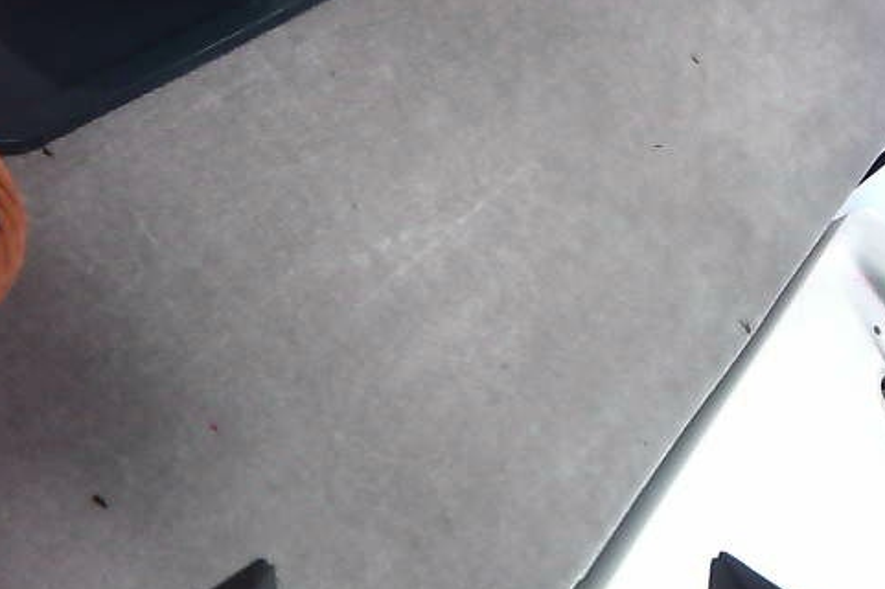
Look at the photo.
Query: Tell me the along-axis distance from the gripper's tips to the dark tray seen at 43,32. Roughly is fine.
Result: Looks like 9 in.
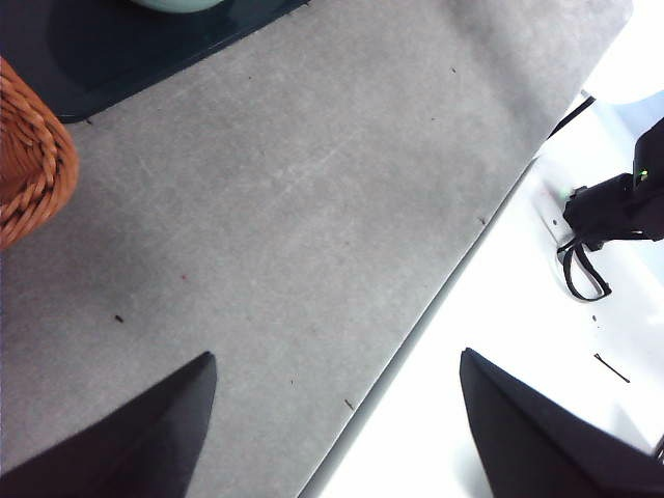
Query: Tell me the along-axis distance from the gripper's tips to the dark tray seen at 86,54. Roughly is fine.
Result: Looks like 9 in.
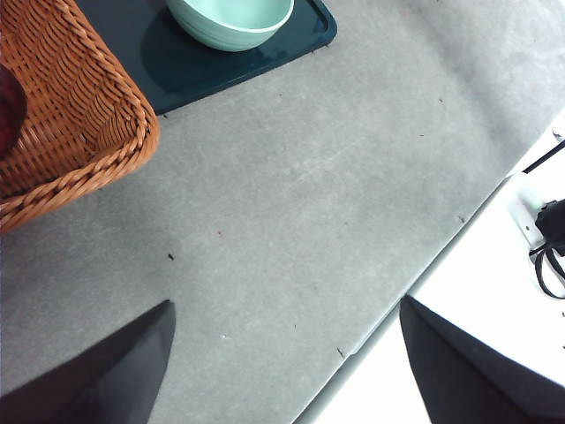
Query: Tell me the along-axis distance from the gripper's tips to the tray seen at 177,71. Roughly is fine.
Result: Looks like 11 in.
